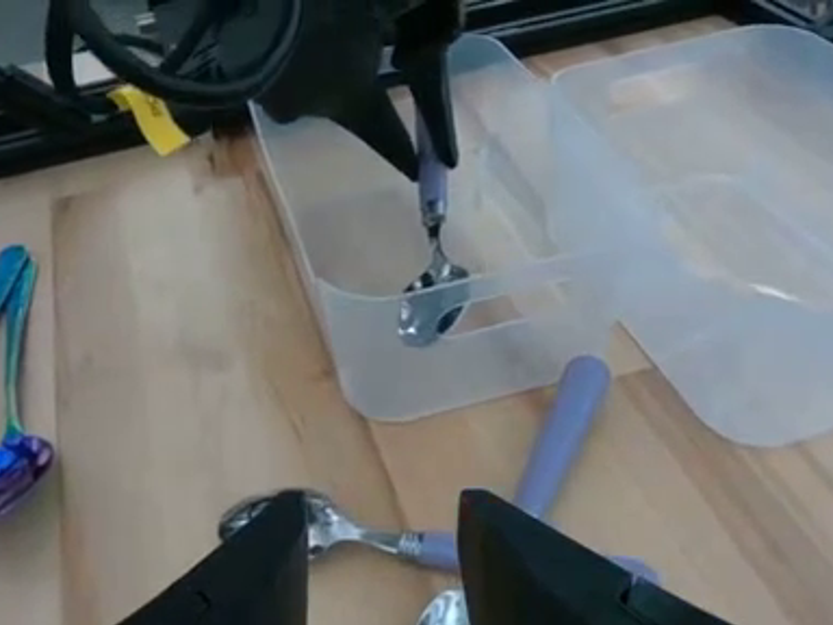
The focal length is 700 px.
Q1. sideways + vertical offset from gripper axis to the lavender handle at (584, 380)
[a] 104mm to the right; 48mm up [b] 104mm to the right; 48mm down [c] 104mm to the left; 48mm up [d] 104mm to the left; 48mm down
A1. [b] 104mm to the right; 48mm down

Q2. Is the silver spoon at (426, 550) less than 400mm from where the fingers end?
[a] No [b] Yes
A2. [b] Yes

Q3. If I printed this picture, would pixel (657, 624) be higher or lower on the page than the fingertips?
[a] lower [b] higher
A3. [a] lower

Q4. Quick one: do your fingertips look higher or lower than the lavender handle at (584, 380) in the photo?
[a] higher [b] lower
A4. [b] lower

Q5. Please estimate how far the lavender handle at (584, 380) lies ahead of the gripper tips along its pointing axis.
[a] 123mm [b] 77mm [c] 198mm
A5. [c] 198mm

